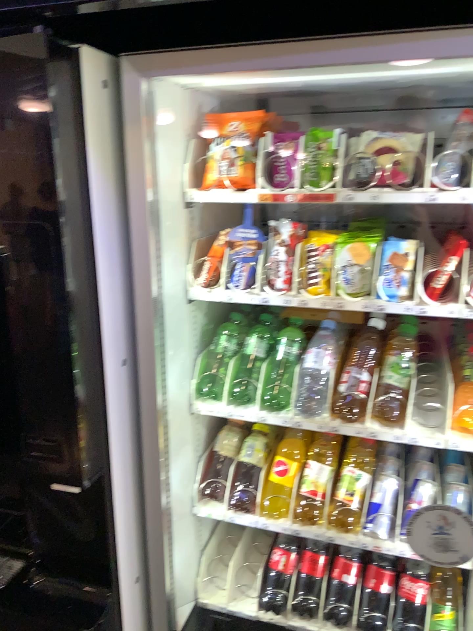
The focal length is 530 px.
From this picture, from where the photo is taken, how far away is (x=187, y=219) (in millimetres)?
1125

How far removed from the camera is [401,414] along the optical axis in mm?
1381

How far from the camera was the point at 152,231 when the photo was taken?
108cm

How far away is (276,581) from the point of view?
4.53ft

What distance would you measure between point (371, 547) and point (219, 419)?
0.46m

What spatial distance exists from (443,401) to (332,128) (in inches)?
25.9

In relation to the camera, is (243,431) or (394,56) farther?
(243,431)

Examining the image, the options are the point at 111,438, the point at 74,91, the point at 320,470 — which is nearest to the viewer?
the point at 74,91

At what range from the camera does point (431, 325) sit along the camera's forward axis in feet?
4.66

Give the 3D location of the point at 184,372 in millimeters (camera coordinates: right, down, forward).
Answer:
(-119, 149, 1231)

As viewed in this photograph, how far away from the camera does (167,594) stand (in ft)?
3.90

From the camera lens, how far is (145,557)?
114 centimetres

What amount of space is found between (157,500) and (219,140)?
75 centimetres

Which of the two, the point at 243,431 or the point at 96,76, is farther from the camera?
the point at 243,431

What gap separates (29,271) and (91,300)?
4.5 inches

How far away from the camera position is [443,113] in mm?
1181

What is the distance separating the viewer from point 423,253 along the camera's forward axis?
3.56 ft

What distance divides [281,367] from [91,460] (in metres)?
0.47

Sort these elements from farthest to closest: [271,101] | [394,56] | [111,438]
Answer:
[271,101] → [111,438] → [394,56]

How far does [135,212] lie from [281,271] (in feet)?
1.06

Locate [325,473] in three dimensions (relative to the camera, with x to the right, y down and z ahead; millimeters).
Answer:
(210, 386, 1231)

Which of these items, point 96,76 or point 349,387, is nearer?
point 96,76

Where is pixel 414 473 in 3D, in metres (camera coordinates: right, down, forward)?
(0.43, 0.40, 1.27)
